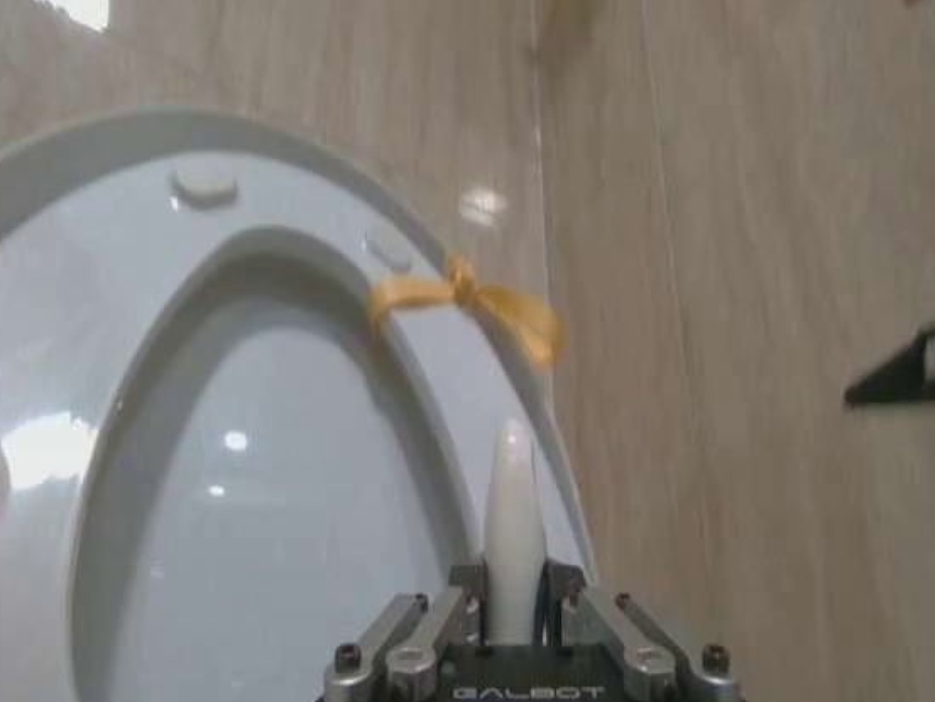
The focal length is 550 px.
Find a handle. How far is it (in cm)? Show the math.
Location: (508, 531)
Opposite edges: (484, 532), (545, 532)
Apparent size = 545 − 484 = 61 px
True size ≈ 2.1 cm
Depth = focal length × true size ÷ apparent size = 550 × 2.1 ÷ 61 = 18.9 cm
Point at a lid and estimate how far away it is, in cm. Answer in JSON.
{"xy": [102, 334], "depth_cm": 27.8}
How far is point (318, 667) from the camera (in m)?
0.32
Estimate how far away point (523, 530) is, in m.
0.19
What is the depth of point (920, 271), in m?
0.52
